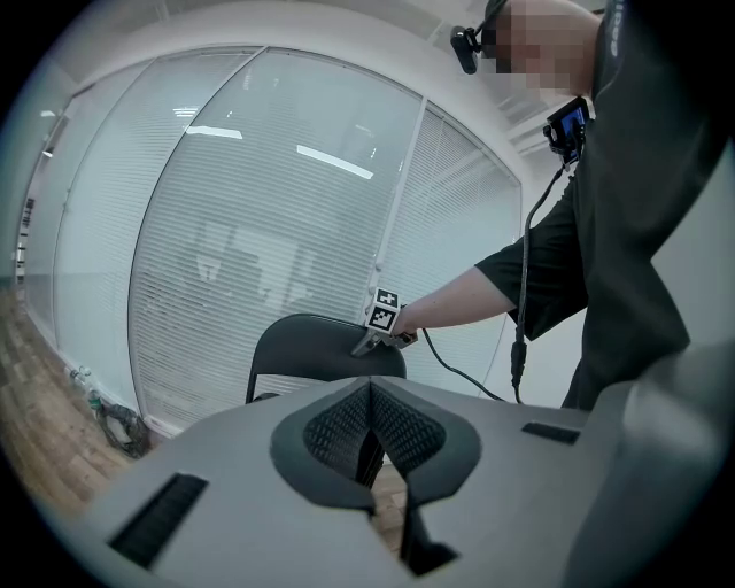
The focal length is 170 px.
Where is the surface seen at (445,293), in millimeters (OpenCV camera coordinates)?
(162, -1, 348)

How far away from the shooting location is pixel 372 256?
2.406ft

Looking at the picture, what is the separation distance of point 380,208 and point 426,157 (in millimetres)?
453

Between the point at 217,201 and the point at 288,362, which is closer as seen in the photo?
the point at 288,362

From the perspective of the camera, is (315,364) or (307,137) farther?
(307,137)

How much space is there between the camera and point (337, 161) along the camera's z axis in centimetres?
65.5

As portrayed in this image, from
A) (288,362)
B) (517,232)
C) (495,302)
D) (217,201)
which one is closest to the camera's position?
(495,302)

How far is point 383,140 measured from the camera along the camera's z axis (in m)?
0.705

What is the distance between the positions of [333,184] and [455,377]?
1183mm

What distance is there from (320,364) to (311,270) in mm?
378

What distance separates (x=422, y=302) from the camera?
0.385 meters

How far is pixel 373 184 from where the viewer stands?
0.710 meters

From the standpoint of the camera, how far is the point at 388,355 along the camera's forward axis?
1.531 feet

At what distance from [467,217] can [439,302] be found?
81.4cm

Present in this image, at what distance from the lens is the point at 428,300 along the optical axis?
373mm

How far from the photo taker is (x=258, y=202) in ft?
1.916

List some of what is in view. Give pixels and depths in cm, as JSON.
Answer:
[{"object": "backrest", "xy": [324, 351], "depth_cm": 44.3}]

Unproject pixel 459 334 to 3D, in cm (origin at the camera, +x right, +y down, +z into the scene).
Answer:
(51.3, 22.9, 88.7)
